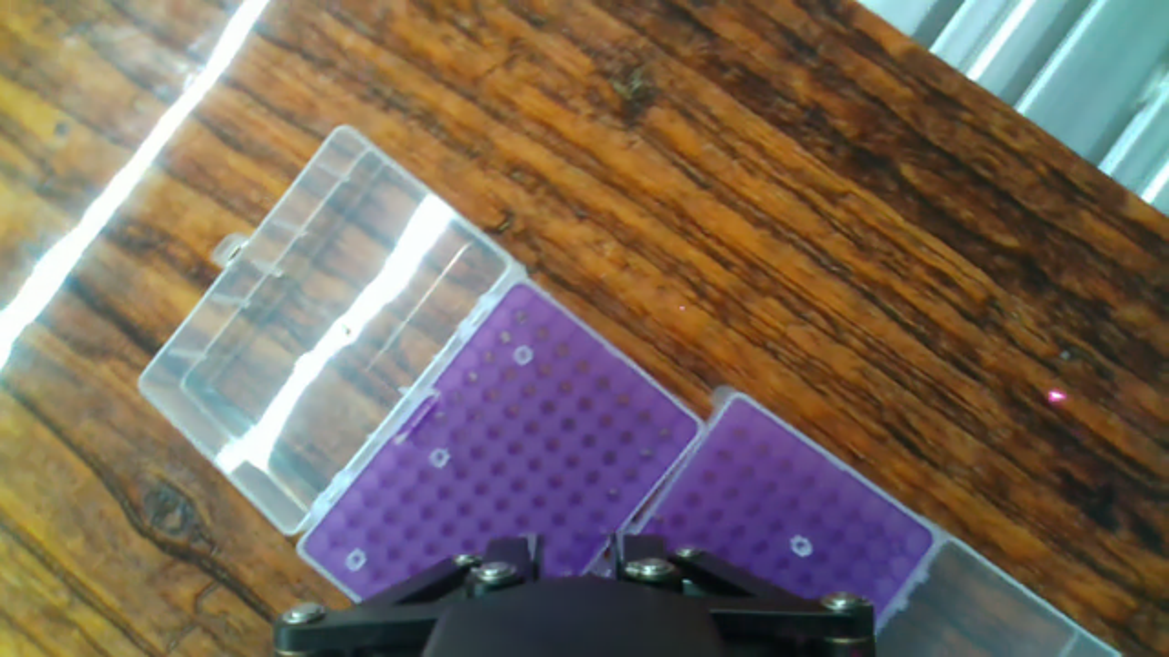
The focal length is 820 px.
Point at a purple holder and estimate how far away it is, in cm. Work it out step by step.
Position in the image: (545, 438)
Opposite edges: (413, 414), (590, 561)
Size in the image = √((590 - 413)² + (561 - 414)²) = 230 px
Real size ≈ 7.6 cm
Distance from the camera = focal length × real size / size in the image = 820 × 7.6 / 230 = 27.1 cm
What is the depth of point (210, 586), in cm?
32.5
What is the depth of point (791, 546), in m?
0.271
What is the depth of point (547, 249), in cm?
31.9
